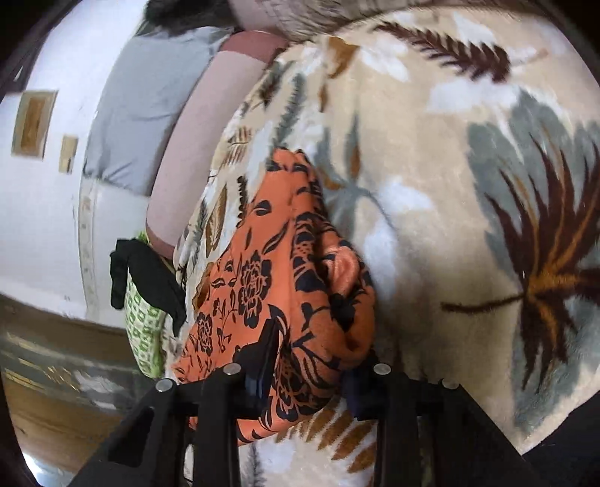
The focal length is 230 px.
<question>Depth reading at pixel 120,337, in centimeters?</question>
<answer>107.9 cm</answer>
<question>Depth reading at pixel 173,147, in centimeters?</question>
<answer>54.0 cm</answer>
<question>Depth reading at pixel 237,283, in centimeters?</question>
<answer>23.5 cm</answer>
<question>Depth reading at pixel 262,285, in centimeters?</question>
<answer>18.6 cm</answer>
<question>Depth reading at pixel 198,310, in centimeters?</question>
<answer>33.8 cm</answer>
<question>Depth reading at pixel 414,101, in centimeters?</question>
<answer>11.0 cm</answer>
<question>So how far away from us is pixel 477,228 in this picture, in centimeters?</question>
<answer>8.1 cm</answer>
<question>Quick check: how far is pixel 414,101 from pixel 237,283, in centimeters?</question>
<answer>22.8 cm</answer>
